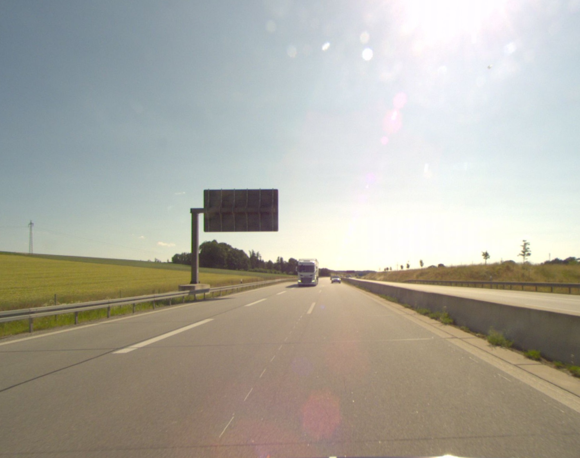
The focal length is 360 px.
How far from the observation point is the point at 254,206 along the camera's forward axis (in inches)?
1371

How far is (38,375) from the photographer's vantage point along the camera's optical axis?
269 inches

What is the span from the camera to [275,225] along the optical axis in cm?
3432

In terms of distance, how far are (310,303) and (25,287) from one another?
3774 centimetres

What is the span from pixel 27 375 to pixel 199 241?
28.1 m

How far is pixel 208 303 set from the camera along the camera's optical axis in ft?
77.0

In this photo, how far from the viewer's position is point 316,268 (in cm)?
5145

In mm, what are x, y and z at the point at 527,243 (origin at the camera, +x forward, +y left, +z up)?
(53360, -38368, -2137)

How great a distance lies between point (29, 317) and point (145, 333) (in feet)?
11.9

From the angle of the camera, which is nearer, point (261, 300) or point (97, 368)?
point (97, 368)

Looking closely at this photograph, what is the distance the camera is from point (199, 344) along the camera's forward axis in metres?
9.08

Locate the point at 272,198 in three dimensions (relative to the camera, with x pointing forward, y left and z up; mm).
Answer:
(34688, 1414, 2750)

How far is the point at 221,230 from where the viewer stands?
114 feet

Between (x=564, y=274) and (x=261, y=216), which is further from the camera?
(x=564, y=274)

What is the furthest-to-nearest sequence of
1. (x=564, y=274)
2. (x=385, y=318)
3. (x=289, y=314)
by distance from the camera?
(x=564, y=274) → (x=289, y=314) → (x=385, y=318)

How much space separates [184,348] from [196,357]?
4.09ft

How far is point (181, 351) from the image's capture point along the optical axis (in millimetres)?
8438

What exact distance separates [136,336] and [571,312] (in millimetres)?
16347

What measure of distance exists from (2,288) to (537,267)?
62352 mm

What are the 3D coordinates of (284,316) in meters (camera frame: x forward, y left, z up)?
(14.44, 0.16, -3.60)

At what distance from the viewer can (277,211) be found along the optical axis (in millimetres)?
34466

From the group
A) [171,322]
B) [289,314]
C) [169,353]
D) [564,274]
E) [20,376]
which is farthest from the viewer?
[564,274]
